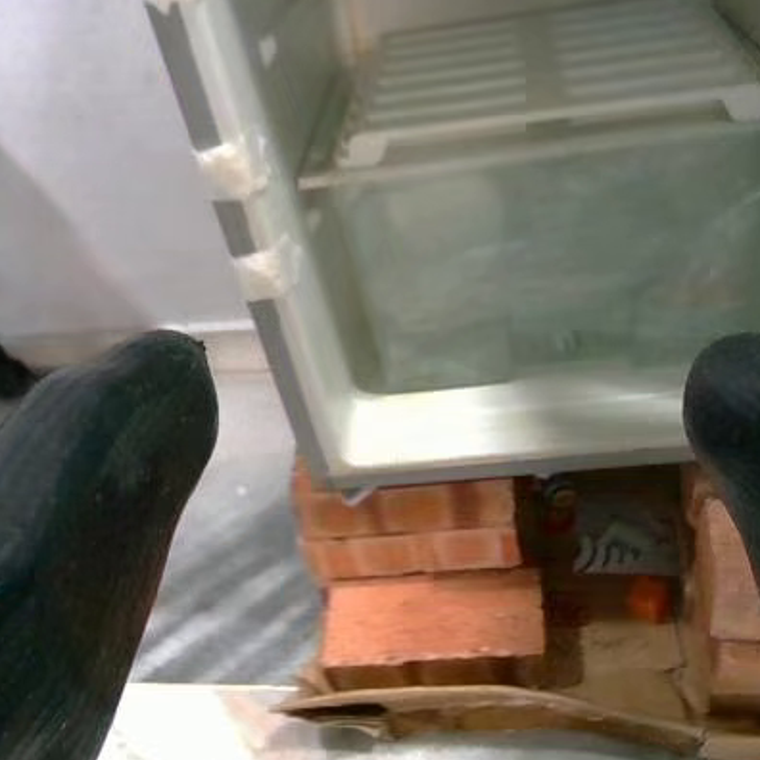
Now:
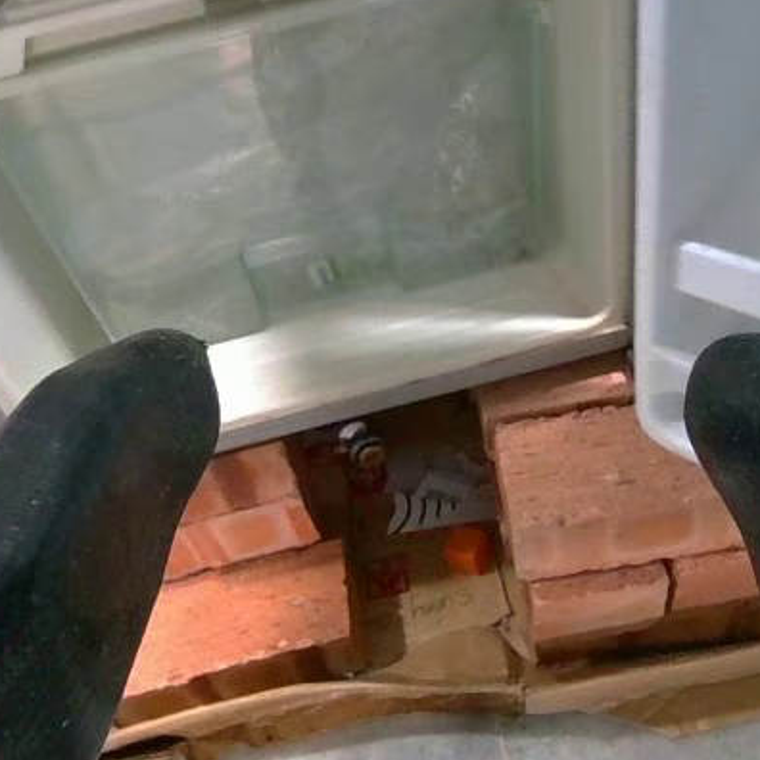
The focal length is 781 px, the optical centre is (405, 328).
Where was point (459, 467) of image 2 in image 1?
[644, 523]
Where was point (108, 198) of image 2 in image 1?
[415, 263]
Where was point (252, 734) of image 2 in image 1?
[443, 719]
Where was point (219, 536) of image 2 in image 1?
[438, 547]
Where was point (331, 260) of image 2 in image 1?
[576, 331]
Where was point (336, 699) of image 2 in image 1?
[519, 706]
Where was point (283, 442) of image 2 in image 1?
[513, 479]
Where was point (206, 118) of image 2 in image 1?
[508, 211]
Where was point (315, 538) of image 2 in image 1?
[517, 563]
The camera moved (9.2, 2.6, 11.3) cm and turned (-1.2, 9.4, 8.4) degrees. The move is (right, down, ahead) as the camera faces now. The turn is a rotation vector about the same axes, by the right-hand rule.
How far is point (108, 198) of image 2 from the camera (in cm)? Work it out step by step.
Match in image 1: (415, 263)
Lens distortion: small
Corrected for the turn = (415, 263) rotated by (1.2, -9.4, -8.4) degrees = (275, 254)
Disparity in x = 275 - 108 = 167 px
Pixels from centre = 275 - 405 = -130 px
Depth = (focal length * move right - pixels from centre * move ahead) / disparity = (781 * 9.2 - (-130) * 11.3) / 167 = (7185.2 - (-1469)) / 167 = 8654.2 / 167 = 51.8 cm
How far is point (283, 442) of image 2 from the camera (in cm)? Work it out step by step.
Match in image 1: (513, 479)
Lens distortion: small
Corrected for the turn = (513, 479) rotated by (1.2, -9.4, -8.4) degrees = (404, 453)
Disparity in x = 404 - 283 = 121 px
Pixels from centre = 404 - 405 = -1 px
Depth = (focal length * move right - pixels from centre * move ahead) / disparity = (781 * 9.2 - (-1) * 11.3) / 121 = (7185.2 - (-11.3)) / 121 = 7196.5 / 121 = 59.5 cm
